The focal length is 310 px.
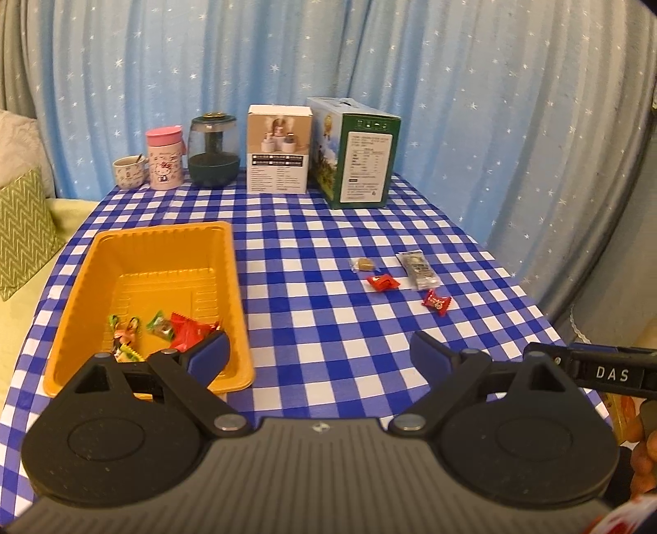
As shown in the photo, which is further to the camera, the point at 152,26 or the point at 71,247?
the point at 152,26

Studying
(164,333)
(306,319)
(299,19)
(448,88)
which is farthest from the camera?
(448,88)

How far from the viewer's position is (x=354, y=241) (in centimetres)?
53.8

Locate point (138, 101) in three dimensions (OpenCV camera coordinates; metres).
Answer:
(-0.619, -0.538, 0.803)

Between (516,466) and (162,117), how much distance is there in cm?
110.0

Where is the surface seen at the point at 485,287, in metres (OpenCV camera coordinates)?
(0.286, 0.049, 0.476)

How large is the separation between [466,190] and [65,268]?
1124mm

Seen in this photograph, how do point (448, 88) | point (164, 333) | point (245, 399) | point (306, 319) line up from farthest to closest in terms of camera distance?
point (448, 88) → point (306, 319) → point (164, 333) → point (245, 399)

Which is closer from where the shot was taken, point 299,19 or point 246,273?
point 246,273

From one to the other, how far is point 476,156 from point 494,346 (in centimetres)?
73.5

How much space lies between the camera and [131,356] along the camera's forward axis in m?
0.27

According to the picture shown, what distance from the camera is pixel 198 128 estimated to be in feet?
1.96

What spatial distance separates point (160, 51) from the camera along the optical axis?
0.70 m

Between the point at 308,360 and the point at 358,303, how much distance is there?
0.12 meters

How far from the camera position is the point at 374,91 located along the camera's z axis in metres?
0.76

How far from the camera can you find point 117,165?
61.5cm

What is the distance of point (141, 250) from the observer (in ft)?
1.30

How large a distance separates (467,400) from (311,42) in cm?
82.7

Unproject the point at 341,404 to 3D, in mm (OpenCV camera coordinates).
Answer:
(22, 150, 294)

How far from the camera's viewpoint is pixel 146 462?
0.04 metres

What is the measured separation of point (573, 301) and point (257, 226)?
139.9 centimetres

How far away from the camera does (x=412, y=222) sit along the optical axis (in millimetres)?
620
